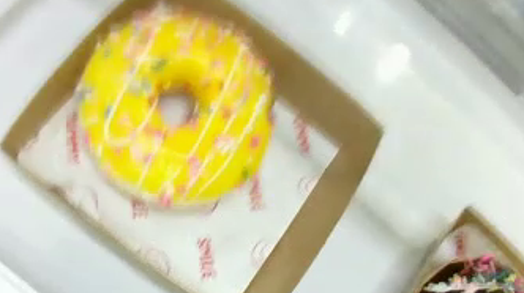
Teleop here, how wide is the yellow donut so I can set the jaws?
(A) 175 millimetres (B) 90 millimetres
(B) 90 millimetres
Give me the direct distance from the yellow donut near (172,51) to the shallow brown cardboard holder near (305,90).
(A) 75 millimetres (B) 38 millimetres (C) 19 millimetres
(A) 75 millimetres
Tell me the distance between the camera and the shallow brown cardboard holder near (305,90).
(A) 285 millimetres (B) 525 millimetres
(A) 285 millimetres
